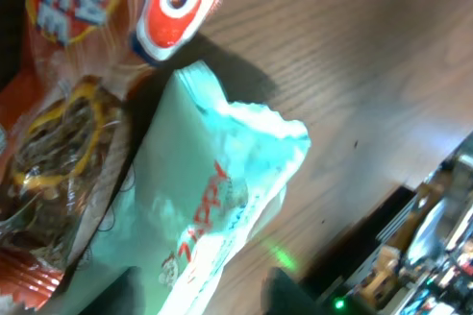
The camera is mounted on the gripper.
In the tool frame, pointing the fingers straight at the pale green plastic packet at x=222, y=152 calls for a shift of 0.8 cm right and 3.6 cm up.
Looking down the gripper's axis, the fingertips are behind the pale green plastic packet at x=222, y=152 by 1.8 cm.
